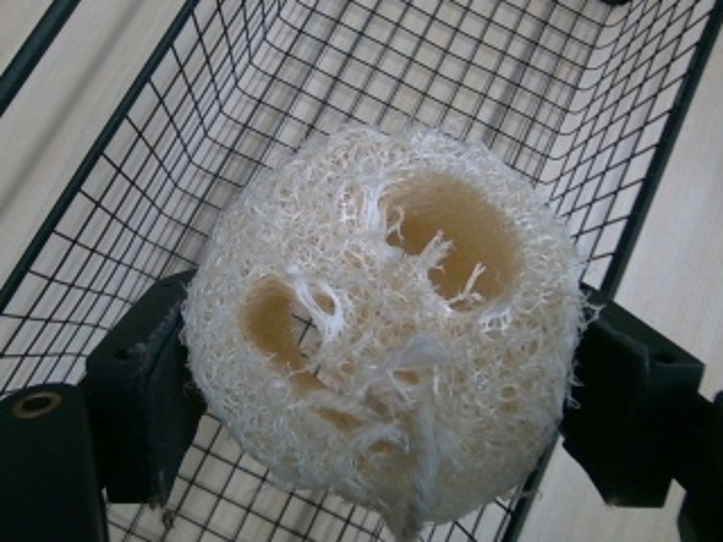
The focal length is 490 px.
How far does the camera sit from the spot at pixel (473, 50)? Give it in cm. 24
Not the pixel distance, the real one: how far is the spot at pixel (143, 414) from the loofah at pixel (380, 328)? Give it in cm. 4
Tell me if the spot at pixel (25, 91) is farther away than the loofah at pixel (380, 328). Yes
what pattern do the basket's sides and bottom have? square grid
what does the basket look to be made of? dark metal wire, probably coated
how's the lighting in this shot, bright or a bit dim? a bit dim
